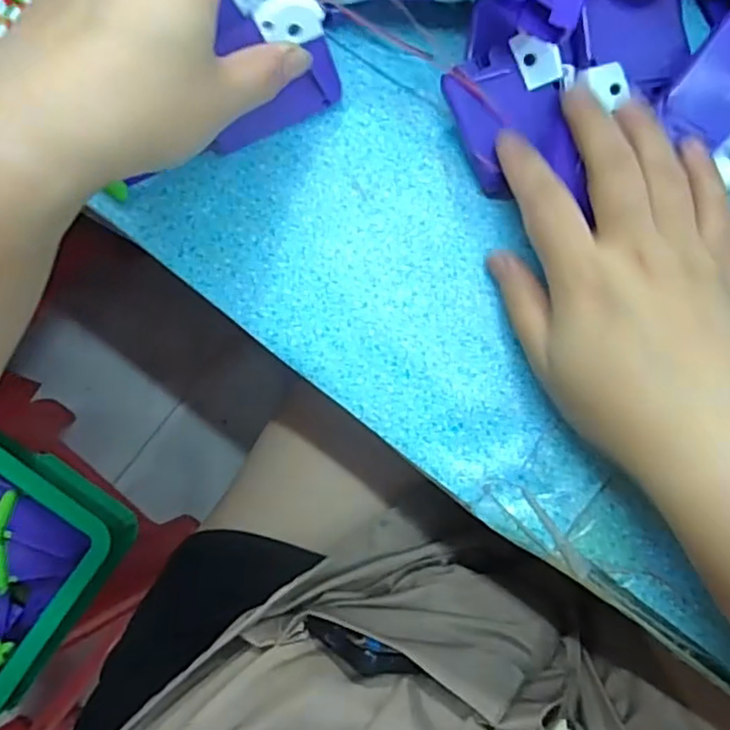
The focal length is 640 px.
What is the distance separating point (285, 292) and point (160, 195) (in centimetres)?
7.5

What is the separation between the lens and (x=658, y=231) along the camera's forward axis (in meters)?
0.23

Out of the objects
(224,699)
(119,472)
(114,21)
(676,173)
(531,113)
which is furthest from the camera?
(119,472)

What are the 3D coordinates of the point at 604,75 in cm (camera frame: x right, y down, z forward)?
(11.0, -13.3, 27.5)

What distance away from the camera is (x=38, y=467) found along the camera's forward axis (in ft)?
1.90

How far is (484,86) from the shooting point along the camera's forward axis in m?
0.27

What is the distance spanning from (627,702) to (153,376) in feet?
2.63

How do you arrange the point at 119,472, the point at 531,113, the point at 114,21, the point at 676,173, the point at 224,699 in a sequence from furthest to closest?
1. the point at 119,472
2. the point at 224,699
3. the point at 531,113
4. the point at 676,173
5. the point at 114,21

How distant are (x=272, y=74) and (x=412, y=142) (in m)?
0.07

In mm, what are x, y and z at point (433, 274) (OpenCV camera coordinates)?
(32, -42, 288)

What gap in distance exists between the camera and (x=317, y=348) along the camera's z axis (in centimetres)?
29.0

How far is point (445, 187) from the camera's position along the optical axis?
288 mm

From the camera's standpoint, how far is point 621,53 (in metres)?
0.28

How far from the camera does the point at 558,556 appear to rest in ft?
0.91

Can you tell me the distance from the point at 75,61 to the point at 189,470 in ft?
2.93

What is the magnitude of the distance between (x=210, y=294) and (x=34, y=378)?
87.7 centimetres

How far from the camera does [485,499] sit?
281 millimetres

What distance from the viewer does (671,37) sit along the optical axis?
0.27 metres

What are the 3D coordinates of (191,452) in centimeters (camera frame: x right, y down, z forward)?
(-26.7, 13.2, 102.7)

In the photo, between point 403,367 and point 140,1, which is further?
point 403,367

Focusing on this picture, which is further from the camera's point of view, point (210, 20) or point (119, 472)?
point (119, 472)

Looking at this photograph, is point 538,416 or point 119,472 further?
point 119,472

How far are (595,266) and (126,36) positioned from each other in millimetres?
177
